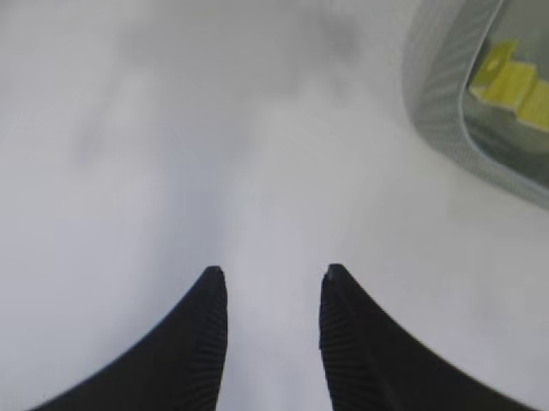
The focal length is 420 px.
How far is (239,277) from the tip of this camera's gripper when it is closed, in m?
0.20

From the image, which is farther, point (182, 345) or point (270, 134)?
point (270, 134)

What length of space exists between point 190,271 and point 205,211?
0.149ft

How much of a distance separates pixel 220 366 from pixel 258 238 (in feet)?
0.68

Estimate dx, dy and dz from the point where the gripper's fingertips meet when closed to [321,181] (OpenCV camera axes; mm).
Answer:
(34, -31, 190)

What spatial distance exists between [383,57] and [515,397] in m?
0.28

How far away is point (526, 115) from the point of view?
308mm

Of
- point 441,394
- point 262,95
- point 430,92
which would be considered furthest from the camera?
point 262,95

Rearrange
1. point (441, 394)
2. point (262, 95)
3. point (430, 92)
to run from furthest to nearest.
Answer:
point (262, 95) > point (430, 92) > point (441, 394)

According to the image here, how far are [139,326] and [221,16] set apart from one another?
0.23 m

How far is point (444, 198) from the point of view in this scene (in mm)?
318

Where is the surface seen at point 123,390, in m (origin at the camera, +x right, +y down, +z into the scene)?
(-0.023, 0.030, 0.064)

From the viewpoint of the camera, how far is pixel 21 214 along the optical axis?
296mm

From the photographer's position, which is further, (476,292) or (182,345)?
(476,292)

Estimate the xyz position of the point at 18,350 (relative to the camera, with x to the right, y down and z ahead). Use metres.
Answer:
(-0.183, 0.115, 0.301)

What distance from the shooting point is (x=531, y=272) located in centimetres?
32.7

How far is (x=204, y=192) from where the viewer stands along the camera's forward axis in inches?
11.97

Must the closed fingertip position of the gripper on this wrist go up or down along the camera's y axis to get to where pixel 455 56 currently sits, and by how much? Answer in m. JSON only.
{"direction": "up", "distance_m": 0.104}

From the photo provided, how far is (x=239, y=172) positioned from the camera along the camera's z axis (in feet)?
1.00

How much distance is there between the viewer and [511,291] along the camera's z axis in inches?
12.86

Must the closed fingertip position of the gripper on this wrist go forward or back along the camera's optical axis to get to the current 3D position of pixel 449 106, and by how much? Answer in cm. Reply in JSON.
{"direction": "forward", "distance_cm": 11.0}

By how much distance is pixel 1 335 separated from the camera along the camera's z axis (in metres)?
0.30

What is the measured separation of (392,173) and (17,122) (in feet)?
0.88

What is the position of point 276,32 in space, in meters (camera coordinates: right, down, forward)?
(0.000, -0.112, 0.303)

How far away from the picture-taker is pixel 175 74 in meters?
0.30

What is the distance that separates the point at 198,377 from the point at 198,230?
23.1cm

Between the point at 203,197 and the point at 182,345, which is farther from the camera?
the point at 203,197
